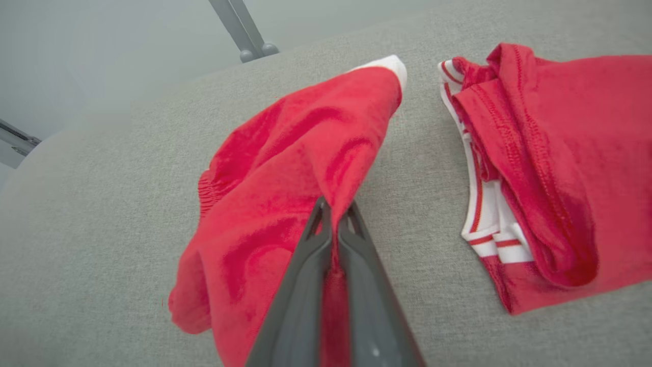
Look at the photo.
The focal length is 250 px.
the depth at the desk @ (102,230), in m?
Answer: Approximately 0.272 meters
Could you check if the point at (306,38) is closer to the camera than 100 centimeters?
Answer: Yes
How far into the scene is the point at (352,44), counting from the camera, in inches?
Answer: Approximately 12.4 inches
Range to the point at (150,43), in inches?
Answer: Approximately 25.5 inches
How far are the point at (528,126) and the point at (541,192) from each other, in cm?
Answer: Approximately 4.0 centimeters
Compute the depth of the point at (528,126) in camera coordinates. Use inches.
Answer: Approximately 5.7 inches
